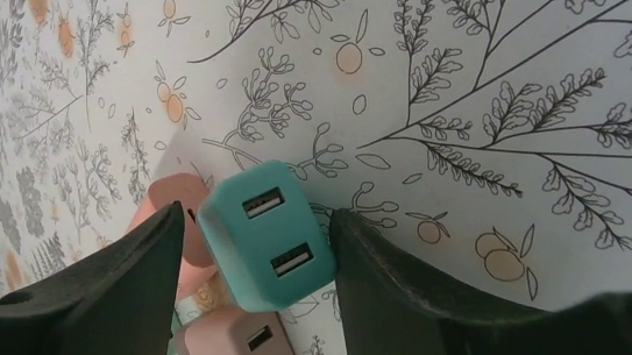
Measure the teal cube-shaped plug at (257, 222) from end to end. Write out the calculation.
Actual size ~ 4.1 cm
Opposite edges: (233, 175), (297, 302)
Size in the image = sqrt((297 - 233)**2 + (302 - 175)**2) = 142 px
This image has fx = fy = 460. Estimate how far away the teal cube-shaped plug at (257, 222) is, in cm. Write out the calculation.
Depth = focal length * actual size / size in the image = 460 * 4.1 / 142 = 13.3 cm
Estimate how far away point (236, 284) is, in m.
0.14
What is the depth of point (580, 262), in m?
0.10
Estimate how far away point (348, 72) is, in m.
0.14
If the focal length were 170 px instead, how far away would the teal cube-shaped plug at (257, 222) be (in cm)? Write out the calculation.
Depth = focal length * actual size / size in the image = 170 * 4.1 / 142 = 4.9 cm
